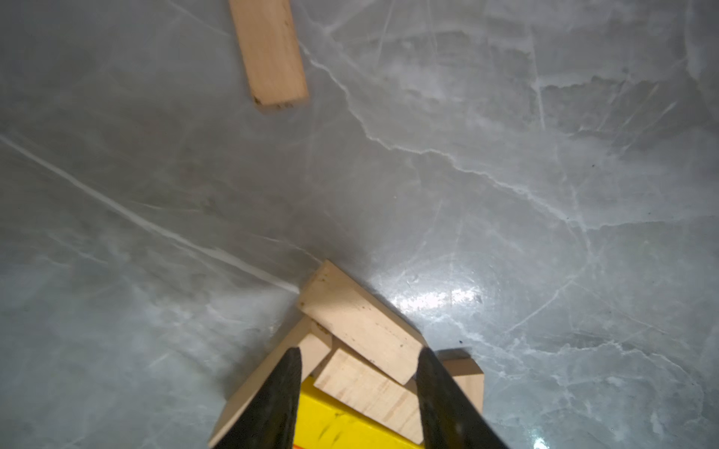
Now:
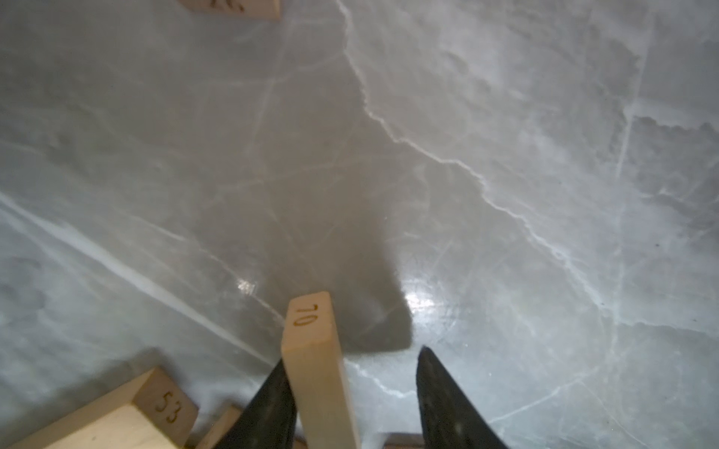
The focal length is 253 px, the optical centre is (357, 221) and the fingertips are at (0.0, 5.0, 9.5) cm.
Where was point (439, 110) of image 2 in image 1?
[411, 123]
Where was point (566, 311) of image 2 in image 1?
[541, 230]
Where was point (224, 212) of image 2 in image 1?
[299, 219]
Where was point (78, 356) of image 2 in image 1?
[230, 330]
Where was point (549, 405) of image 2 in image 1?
[555, 307]
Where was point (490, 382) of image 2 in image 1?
[501, 296]
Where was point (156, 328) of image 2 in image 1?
[272, 302]
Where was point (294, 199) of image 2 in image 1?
[337, 200]
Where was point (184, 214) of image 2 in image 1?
[277, 226]
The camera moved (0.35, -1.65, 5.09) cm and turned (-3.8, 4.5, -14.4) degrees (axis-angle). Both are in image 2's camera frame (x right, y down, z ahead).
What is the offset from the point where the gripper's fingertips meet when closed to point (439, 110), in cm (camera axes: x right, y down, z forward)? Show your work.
Same point in image 1: (411, 123)
Lens distortion: small, but non-square pixels can throw off triangulation
Depth ≈ 8.2 cm
Right of the camera ≈ 2.7 cm
Down from the camera ≈ -3.4 cm
Offset = (right, down, depth) - fingertips = (2.7, -3.4, 8.2) - (0.0, 5.0, 9.5) = (2.7, -8.4, -1.3) cm
Would closing now pinch that exact spot? no
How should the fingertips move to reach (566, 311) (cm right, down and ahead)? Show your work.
Same point in image 1: (541, 230)
Lens distortion: small
Corrected for the turn = (541, 230) rotated by (3.8, -4.5, 14.4) degrees = (506, 254)
Disparity in x = 506 - 566 = -60 px
Pixels from centre = 506 - 357 = 149 px
Depth = (focal length × move right - pixels from centre × move ahead) / disparity = (253 × 0.35 - 149 × 5.09) / (-60) = (88.55 - 758.41) / (-60) = -669.86 / (-60) = 11.2 cm
Right of the camera ≈ 9.3 cm
Down from the camera ≈ 3.8 cm
Offset = (right, down, depth) - fingertips = (9.3, 3.8, 11.2) - (0.0, 5.0, 9.5) = (9.3, -1.2, 1.7) cm
Would closing now pinch that exact spot? no
